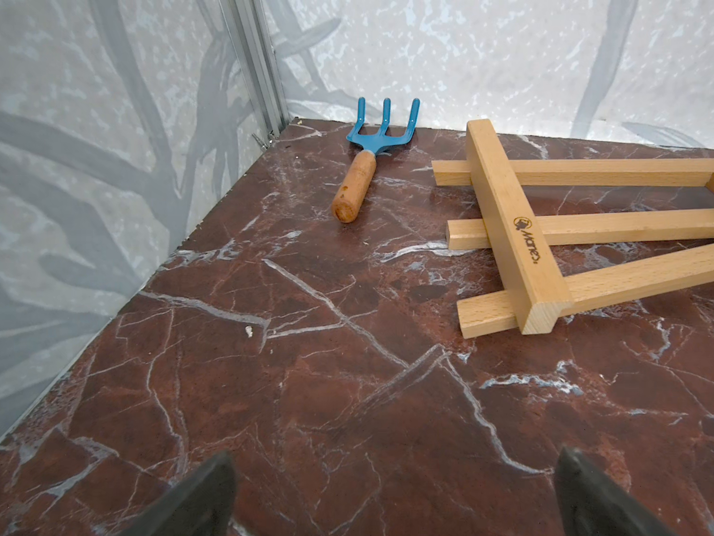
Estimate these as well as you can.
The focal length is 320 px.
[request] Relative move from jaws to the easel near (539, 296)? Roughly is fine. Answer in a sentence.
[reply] The easel near (539, 296) is 3 inches right, 0 inches up and 3 inches forward.
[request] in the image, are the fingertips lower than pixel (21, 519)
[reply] No.
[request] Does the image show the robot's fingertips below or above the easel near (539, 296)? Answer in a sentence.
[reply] In the image, the robot's fingertips are below the easel near (539, 296).
